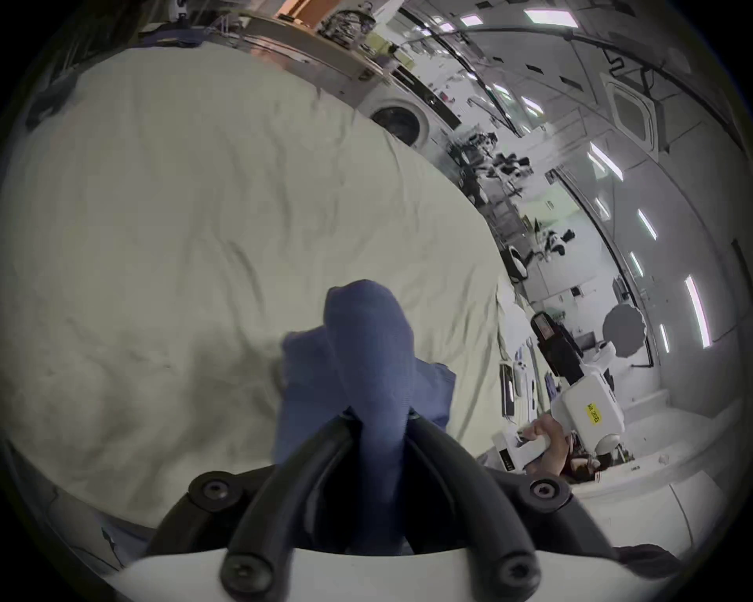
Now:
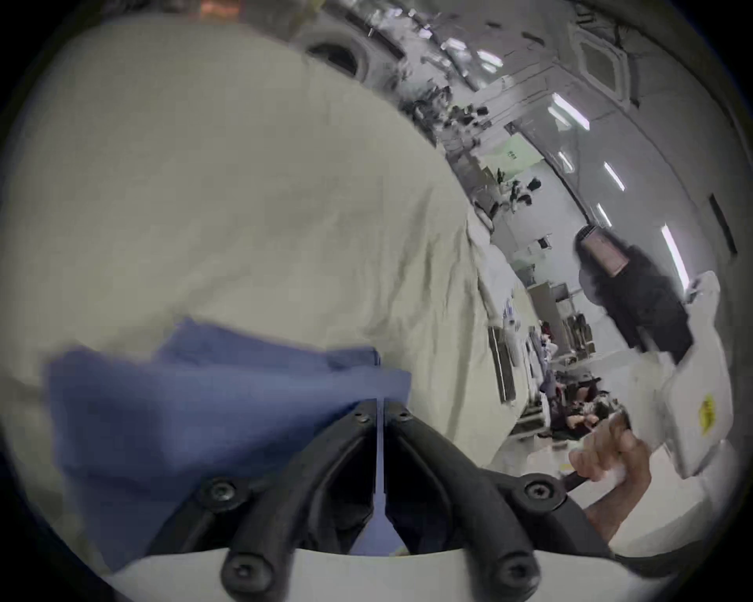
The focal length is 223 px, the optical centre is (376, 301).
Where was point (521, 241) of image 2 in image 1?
[553, 289]
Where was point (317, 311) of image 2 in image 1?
[421, 345]
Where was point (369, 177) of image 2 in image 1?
[440, 269]
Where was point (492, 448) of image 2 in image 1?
[493, 442]
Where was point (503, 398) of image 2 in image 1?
[504, 414]
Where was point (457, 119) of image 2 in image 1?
[500, 168]
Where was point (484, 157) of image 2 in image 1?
[523, 206]
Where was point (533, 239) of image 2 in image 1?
[565, 287]
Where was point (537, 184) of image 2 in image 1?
[571, 235]
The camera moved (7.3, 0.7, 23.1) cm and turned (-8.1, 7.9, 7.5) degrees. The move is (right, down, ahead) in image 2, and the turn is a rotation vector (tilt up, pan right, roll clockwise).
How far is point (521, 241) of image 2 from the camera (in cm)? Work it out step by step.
Same point in image 1: (553, 289)
Lens distortion: too large to triangulate
Depth by eye ≈ 390.9 cm
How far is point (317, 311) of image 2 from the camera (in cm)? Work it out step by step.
Same point in image 1: (421, 345)
Lens distortion: small
With the camera's turn undone = (421, 345) rotated by (8.1, -7.9, -7.5) degrees = (392, 308)
Disparity in x = 392 − 317 = 75 px
Pixels from centre = 392 − 376 = 16 px
Depth = (focal length × move right − pixels from centre × move ahead) / disparity = (223 × 7.3 − 16 × 23.1) / 75 = (1627.9 − 369.6) / 75 = 1258.3 / 75 = 16.8 cm
